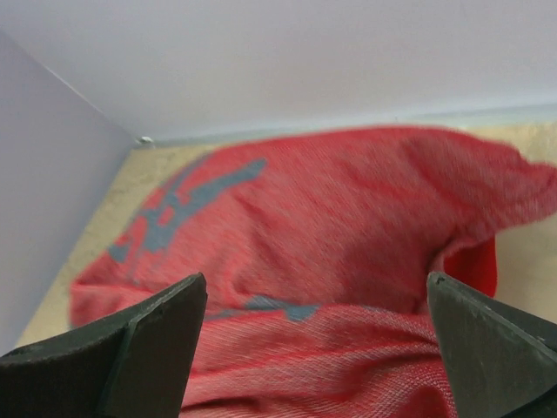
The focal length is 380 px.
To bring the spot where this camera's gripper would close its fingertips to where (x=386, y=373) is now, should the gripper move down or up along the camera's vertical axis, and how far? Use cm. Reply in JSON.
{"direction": "down", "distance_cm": 6.0}

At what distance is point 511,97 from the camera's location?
418 mm

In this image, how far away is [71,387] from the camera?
7.1cm

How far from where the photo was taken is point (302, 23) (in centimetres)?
45.1

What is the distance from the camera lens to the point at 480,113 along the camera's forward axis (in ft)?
1.455

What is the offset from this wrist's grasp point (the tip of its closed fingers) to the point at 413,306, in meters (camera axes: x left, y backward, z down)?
(-0.079, -0.106, 0.040)

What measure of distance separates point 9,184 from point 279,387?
0.723 metres

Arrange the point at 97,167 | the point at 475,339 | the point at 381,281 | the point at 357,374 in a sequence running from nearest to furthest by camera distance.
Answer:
the point at 475,339, the point at 357,374, the point at 381,281, the point at 97,167

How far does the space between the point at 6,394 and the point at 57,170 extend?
0.835 metres

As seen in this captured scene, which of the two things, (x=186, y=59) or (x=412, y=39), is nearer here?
(x=412, y=39)

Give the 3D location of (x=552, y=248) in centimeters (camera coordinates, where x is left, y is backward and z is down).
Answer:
(-25.6, -32.5, 3.7)

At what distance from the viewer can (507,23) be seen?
1.163ft

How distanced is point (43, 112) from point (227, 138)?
1.192ft

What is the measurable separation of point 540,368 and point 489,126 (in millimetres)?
433

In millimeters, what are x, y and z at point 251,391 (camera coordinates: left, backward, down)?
(15, -213, 102)

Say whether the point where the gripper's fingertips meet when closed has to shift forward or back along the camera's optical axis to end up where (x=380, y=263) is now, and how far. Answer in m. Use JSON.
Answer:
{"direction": "forward", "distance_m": 0.108}

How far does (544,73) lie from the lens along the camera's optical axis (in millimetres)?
381

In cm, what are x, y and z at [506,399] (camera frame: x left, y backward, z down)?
(-5.1, -7.9, 4.3)

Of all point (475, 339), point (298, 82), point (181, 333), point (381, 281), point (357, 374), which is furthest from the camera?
point (298, 82)

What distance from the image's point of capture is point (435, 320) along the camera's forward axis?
5.12 inches

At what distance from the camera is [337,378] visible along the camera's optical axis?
19.8cm

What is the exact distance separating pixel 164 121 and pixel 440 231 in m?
0.636

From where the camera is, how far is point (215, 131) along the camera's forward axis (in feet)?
2.368

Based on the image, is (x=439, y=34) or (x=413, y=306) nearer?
(x=413, y=306)

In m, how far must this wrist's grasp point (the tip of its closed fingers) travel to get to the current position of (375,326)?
0.083

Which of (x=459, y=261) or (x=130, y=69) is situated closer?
(x=459, y=261)

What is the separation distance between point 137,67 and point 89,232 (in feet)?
1.097
